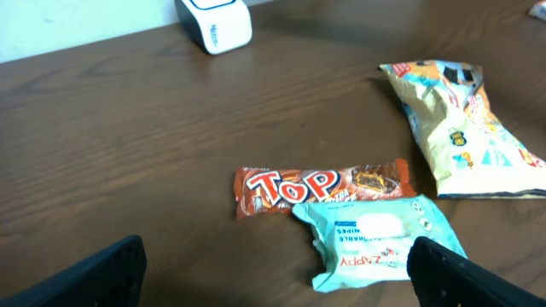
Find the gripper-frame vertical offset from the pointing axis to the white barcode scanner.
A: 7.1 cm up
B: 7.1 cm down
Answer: A
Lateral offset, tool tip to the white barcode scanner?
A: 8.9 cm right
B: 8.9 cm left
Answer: B
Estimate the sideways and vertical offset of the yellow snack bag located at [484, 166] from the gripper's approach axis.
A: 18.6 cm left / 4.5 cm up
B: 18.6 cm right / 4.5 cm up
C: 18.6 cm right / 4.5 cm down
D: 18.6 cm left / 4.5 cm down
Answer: C
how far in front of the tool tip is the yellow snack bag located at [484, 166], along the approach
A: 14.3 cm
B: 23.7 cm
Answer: A
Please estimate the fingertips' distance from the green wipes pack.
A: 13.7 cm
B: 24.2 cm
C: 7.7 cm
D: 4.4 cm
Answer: A
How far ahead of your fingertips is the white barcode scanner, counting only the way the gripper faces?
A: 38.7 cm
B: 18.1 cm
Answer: A
